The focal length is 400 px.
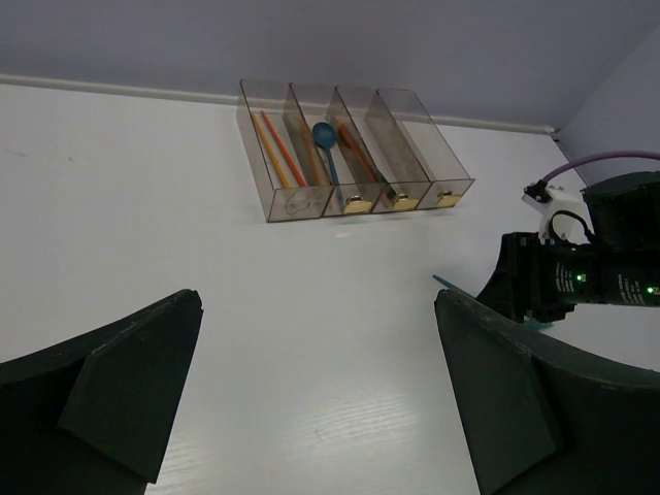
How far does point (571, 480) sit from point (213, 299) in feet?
1.335

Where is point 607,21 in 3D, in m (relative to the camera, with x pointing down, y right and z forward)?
(-0.410, 0.485, 0.704)

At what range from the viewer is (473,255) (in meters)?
0.599

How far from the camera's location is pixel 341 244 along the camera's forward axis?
0.536 m

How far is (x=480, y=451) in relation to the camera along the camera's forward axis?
0.110 m

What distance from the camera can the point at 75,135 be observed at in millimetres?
510

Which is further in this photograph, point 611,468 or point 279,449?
point 279,449

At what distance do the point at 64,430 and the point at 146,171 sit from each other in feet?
1.615

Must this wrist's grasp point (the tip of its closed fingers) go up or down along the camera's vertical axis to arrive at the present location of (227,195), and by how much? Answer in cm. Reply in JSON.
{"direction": "up", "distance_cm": 9.2}

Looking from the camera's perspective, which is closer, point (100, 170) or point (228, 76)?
point (100, 170)

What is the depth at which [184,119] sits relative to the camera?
22.99 inches

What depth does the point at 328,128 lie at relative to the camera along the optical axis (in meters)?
0.638

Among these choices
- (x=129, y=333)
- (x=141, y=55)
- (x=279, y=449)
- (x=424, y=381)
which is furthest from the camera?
(x=141, y=55)

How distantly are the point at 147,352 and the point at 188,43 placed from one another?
0.581 meters

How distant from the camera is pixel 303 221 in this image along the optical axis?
539 millimetres

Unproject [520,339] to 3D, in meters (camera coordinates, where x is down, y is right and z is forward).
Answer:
(0.020, 0.043, 0.093)

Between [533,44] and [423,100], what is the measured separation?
21.0 centimetres

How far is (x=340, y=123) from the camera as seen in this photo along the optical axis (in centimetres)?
66.1

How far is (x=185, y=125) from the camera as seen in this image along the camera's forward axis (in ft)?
1.895

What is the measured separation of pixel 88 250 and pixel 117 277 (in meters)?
0.047

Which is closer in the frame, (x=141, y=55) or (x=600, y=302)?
(x=600, y=302)

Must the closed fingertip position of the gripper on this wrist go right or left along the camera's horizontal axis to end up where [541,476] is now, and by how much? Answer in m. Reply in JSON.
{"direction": "right", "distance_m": 0.047}

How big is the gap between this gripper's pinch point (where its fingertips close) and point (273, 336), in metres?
0.301

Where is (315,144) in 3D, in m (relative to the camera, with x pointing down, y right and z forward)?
(-0.157, -0.026, 0.582)

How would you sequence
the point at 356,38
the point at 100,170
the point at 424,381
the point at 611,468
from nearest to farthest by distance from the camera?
the point at 611,468, the point at 424,381, the point at 100,170, the point at 356,38

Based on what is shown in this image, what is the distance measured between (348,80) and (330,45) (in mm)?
75

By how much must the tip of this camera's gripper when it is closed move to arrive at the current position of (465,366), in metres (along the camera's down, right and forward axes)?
(0.018, 0.046, -0.028)
